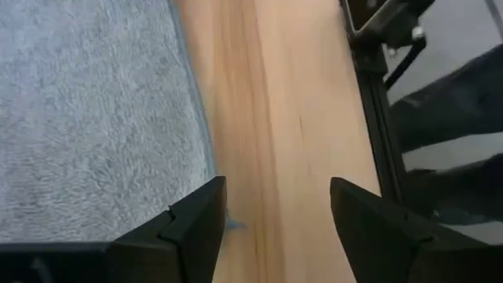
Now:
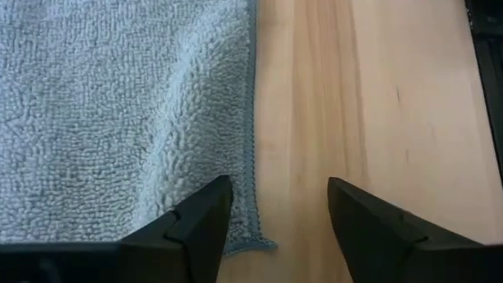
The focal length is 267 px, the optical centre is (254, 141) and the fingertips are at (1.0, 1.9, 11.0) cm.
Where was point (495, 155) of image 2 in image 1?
[373, 159]
